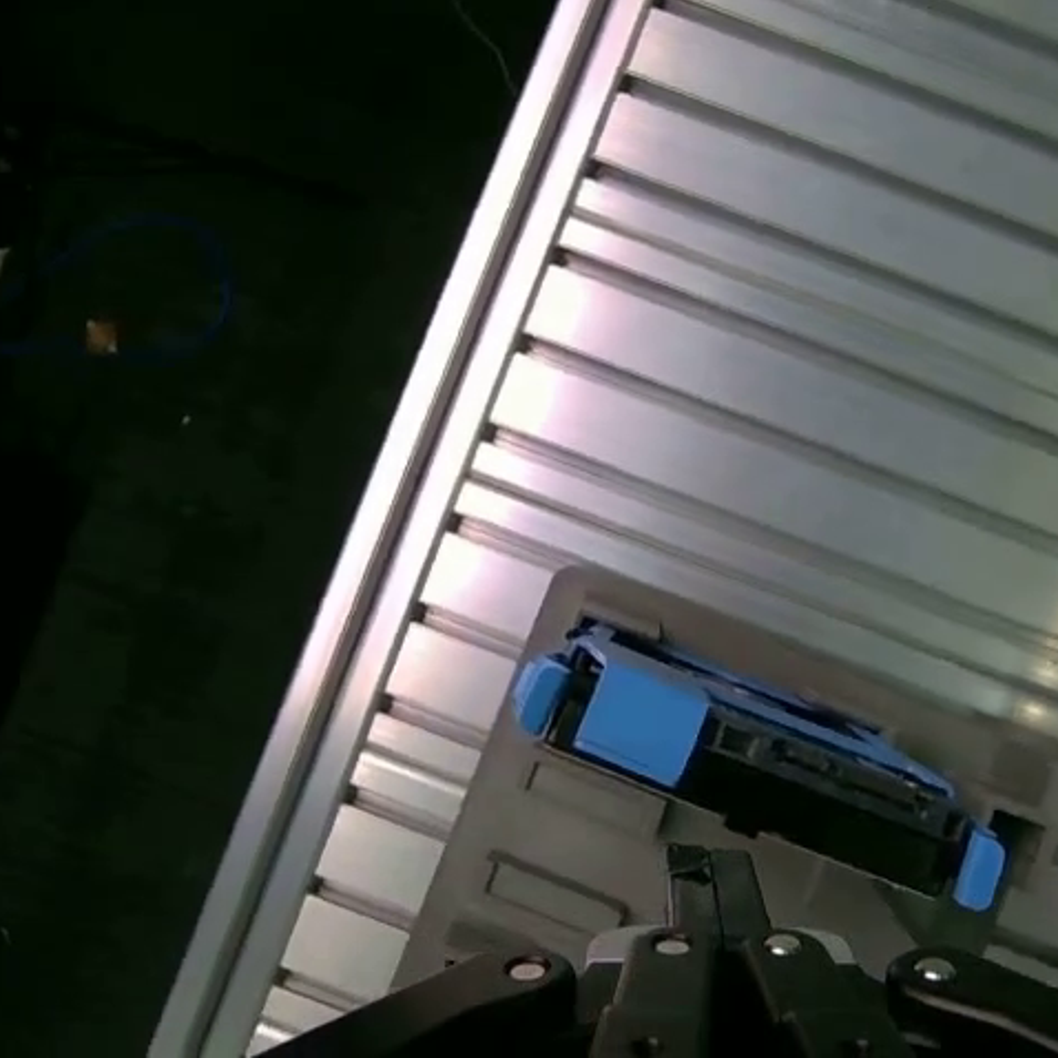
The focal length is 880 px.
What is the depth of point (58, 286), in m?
1.150
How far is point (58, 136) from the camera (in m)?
1.122
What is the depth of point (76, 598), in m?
1.134
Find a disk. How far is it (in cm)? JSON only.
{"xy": [751, 753], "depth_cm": 20.5}
